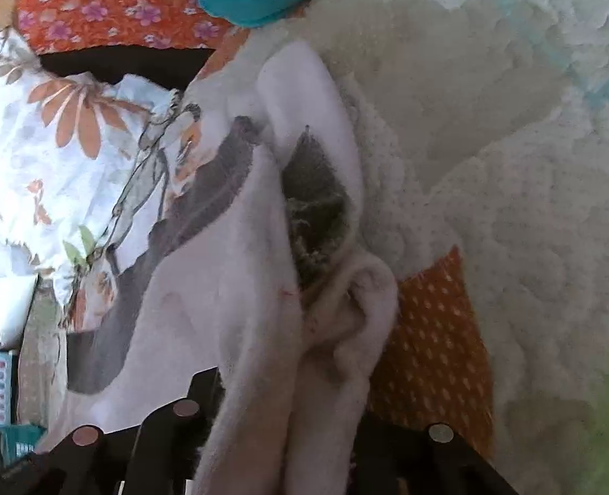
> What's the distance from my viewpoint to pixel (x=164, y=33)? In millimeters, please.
346 mm
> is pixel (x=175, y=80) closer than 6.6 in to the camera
No
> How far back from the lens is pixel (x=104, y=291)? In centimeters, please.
36.4 cm
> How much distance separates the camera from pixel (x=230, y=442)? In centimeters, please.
6.6 cm
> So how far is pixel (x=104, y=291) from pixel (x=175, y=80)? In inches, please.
12.0 in
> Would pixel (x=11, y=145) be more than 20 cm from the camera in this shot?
Yes
